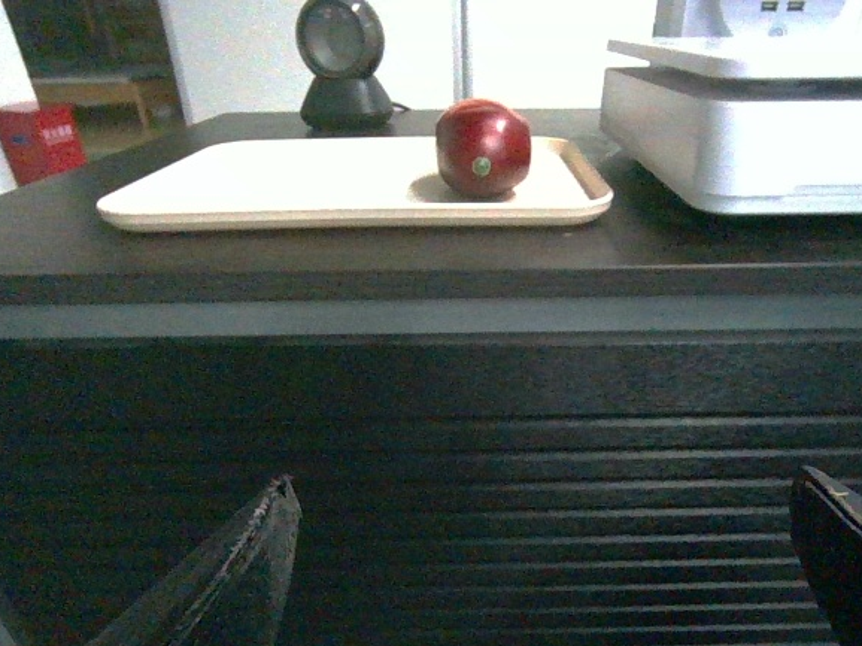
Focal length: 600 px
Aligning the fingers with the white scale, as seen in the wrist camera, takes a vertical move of 2.6 centimeters up.
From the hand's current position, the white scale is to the right.
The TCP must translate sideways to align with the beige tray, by 7.5 centimeters to the left.
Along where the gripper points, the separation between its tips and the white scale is 22.8 centimeters.
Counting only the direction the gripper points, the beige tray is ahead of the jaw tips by 36.0 centimeters.
